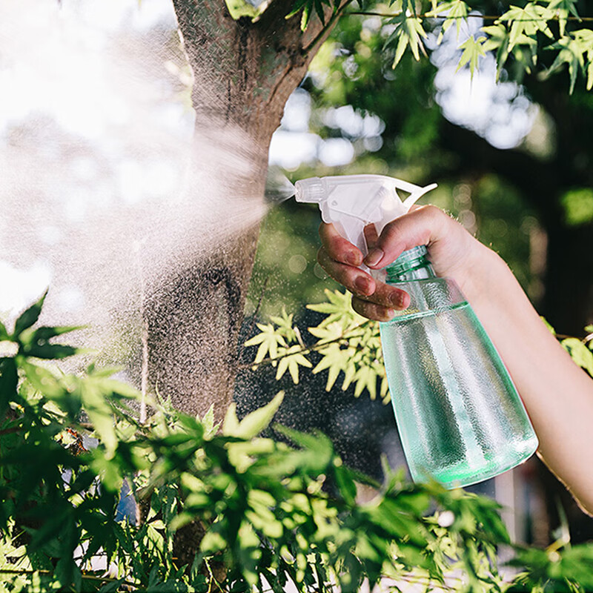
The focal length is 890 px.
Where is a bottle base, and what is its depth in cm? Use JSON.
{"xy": [477, 474], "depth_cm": 57.2}
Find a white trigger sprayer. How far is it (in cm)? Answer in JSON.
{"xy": [431, 348], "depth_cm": 61.0}
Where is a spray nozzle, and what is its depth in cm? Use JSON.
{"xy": [359, 201], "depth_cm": 60.8}
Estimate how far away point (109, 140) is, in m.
0.791
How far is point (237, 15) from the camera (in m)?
0.683
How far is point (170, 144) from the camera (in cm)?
80.7
